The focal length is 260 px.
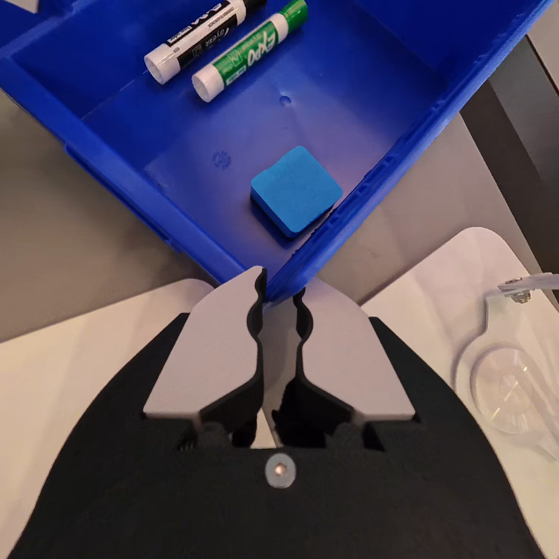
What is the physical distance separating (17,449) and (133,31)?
0.280 m

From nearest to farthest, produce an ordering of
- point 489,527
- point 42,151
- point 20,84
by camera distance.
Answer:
point 489,527, point 20,84, point 42,151

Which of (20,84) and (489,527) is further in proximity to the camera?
(20,84)

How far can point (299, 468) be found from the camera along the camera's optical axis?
0.049 m

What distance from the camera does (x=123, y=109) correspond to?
0.203 meters

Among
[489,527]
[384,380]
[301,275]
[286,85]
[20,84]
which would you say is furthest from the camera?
[286,85]

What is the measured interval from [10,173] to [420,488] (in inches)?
10.98

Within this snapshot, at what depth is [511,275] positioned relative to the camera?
0.218 m

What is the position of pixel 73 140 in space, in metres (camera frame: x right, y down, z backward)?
(-0.110, -0.074, -0.144)

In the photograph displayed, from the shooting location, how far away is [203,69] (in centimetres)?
19.7

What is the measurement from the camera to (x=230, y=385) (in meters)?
0.069

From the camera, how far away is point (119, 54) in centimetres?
18.9

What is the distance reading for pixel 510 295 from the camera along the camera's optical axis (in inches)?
7.67

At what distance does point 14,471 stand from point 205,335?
17.9cm

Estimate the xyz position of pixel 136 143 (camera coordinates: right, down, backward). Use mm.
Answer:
(-106, -100, -200)

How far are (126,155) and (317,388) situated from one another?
21.5 cm

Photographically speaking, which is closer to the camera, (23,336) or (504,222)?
(23,336)

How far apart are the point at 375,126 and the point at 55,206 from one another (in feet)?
0.838

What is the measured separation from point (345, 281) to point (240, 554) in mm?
179

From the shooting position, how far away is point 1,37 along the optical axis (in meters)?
0.143

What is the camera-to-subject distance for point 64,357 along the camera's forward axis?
168mm

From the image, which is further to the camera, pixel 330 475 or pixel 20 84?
pixel 20 84

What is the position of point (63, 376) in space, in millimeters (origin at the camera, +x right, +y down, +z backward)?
(-137, 62, -166)
